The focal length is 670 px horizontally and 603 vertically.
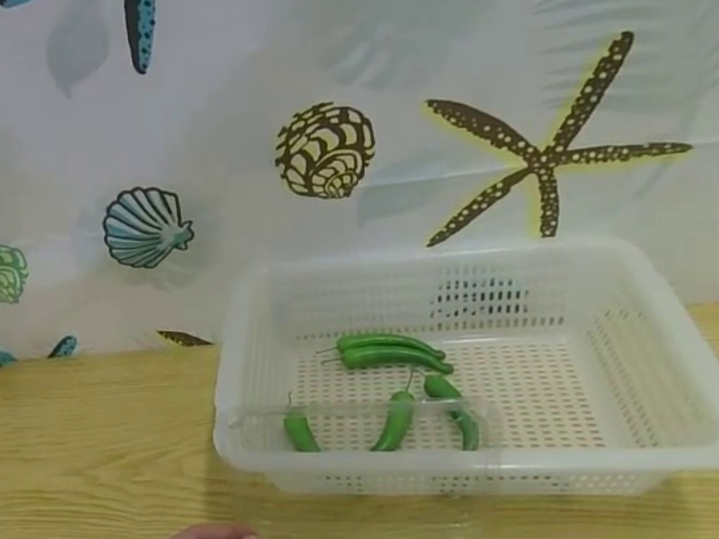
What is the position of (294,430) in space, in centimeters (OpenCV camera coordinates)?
(-5.6, 15.9, 59.4)

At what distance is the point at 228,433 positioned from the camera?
0.505 m

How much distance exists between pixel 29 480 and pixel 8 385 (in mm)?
168

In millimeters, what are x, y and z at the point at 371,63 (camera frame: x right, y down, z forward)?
(5, -169, 539)

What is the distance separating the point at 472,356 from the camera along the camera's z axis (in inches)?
26.74

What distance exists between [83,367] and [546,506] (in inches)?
18.79

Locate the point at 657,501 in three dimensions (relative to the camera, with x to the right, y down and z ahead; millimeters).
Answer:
(215, 194, 556)

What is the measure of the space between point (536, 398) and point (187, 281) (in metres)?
0.339

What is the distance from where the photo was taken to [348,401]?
631 millimetres

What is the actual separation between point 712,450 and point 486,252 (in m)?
0.257

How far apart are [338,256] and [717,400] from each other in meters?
0.313

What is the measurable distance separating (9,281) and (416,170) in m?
0.407

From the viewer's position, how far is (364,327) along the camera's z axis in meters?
0.696

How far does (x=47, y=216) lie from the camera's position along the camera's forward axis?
1.908 feet

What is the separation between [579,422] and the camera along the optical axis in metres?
0.612

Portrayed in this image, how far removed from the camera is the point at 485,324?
69.8 centimetres

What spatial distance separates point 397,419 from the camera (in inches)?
23.59

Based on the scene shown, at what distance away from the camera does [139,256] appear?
61.8 centimetres
